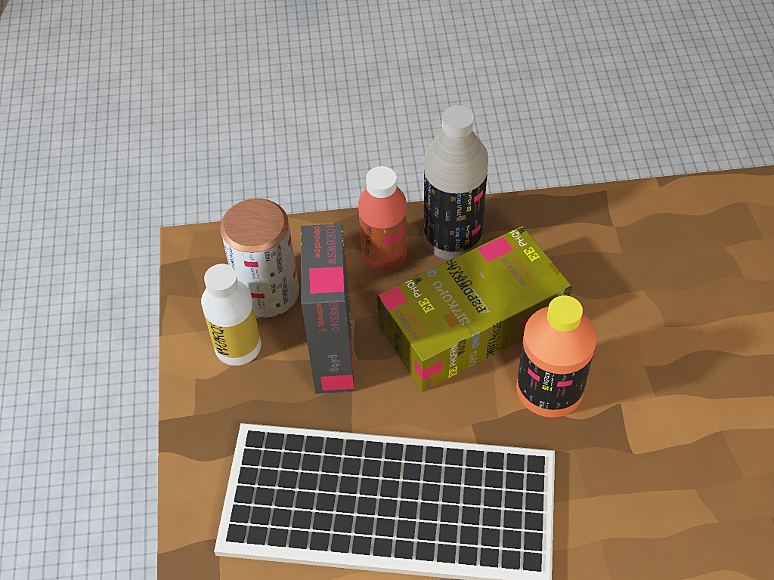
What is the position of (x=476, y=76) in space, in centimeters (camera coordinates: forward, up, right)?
(266.4, 51.6, 21.6)

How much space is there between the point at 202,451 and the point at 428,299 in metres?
0.263

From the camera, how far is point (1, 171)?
252.8 centimetres

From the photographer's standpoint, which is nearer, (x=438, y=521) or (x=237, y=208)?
(x=438, y=521)

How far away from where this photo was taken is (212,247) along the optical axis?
120.0 cm

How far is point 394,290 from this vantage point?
109.0 cm

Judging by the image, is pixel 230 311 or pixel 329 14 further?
pixel 329 14

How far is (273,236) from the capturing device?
41.44 inches

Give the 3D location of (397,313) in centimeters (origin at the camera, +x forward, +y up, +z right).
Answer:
(107.4, -2.3, 1.0)

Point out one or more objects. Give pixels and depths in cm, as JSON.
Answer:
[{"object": "box", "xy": [326, 307], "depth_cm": 96.8}]

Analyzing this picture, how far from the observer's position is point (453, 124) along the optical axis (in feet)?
3.413

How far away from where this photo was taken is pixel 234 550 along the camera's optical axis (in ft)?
3.241

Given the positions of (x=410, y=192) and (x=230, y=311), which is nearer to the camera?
(x=230, y=311)

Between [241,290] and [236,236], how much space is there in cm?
5.2

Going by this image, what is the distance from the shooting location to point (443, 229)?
1.142 meters

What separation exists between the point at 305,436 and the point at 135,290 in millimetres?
1363

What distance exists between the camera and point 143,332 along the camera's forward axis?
7.439ft

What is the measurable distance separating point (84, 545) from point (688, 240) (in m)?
1.306
